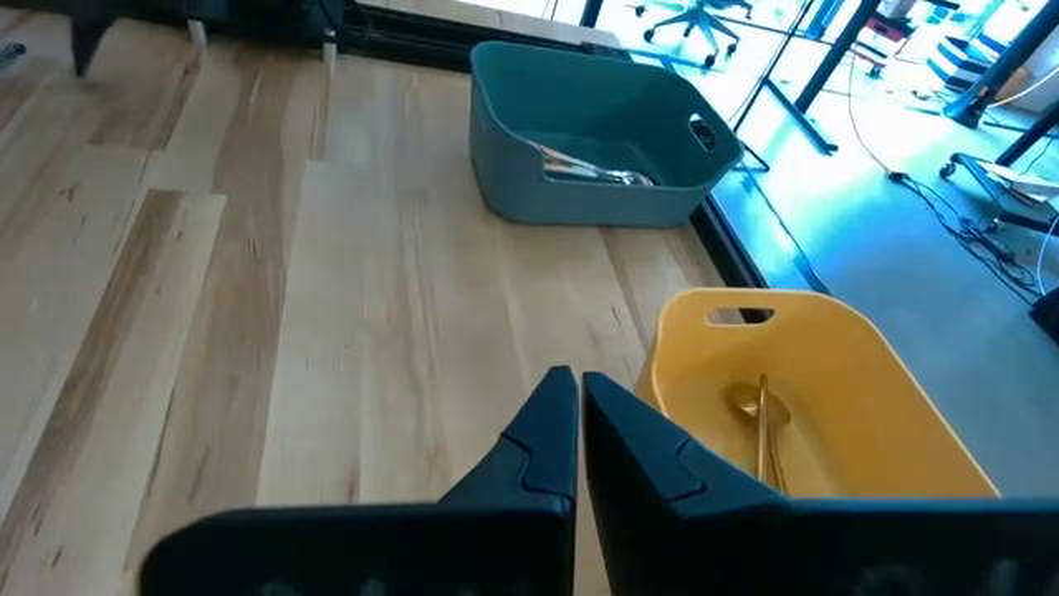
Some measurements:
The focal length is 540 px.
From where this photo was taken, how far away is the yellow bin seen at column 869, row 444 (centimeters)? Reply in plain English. Looks like 30.8 centimeters.
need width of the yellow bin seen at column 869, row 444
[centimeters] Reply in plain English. Looks like 10.6 centimeters.
